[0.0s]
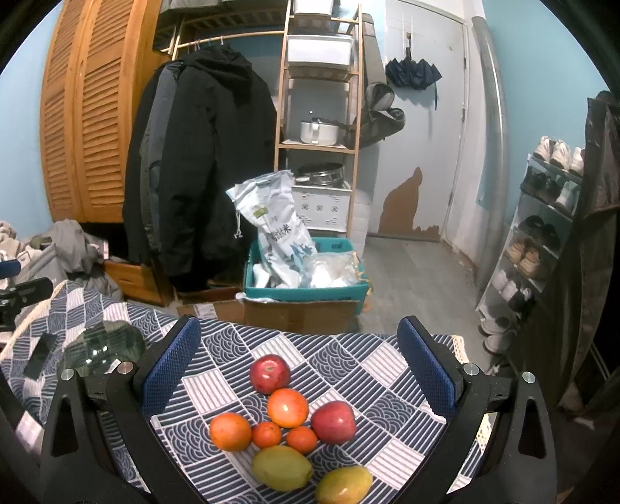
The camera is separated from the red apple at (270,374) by 34 cm.
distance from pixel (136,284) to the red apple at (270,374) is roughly 90 cm
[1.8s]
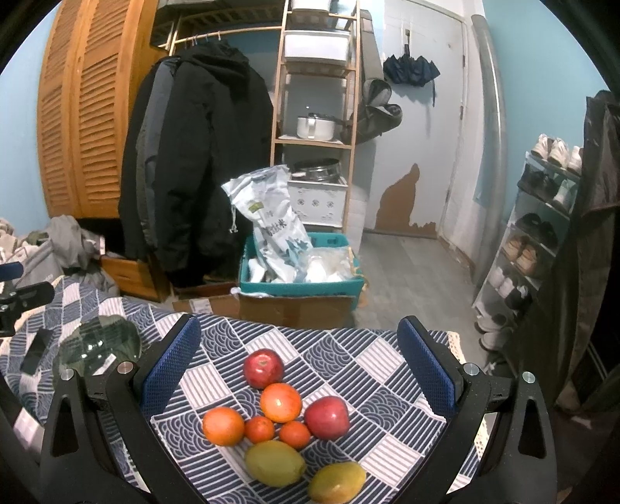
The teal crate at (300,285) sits 64 cm from the camera.
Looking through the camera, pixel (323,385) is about 37 cm away.
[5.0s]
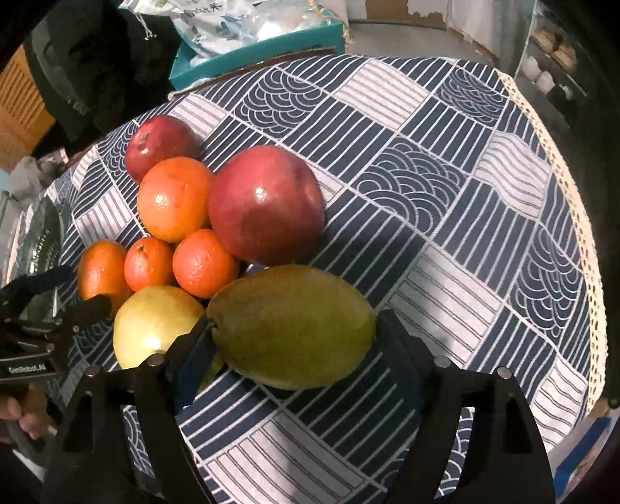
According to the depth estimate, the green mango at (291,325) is 9 cm from the camera.
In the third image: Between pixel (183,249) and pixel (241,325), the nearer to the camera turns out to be pixel (241,325).
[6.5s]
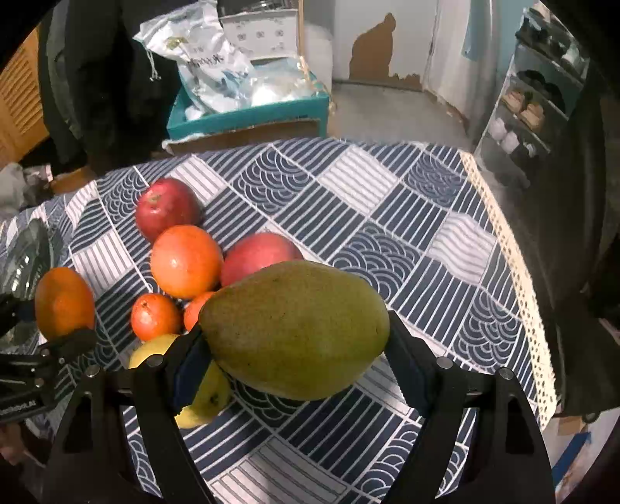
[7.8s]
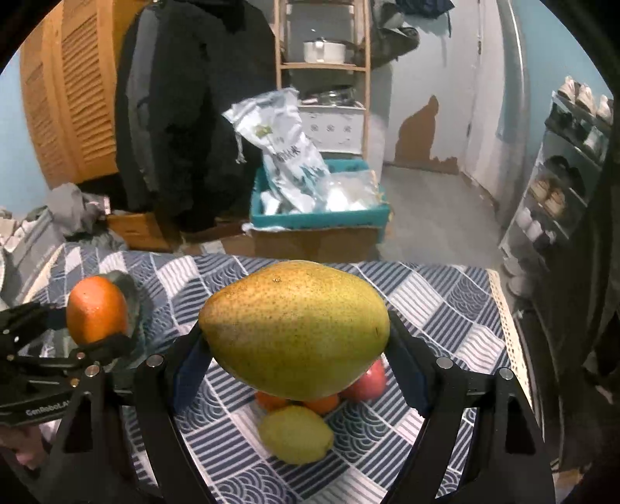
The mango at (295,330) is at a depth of 8 cm.
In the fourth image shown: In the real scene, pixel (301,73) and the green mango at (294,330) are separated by 49 cm, point to point.
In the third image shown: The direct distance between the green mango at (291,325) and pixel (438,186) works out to 15 cm.
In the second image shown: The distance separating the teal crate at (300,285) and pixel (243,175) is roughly 34 cm.
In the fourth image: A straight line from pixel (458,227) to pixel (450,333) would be 12 cm long.
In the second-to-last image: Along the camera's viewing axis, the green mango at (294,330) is 8 cm out.
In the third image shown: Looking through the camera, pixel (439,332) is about 13 cm away.
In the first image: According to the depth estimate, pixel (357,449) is 27 cm from the camera.
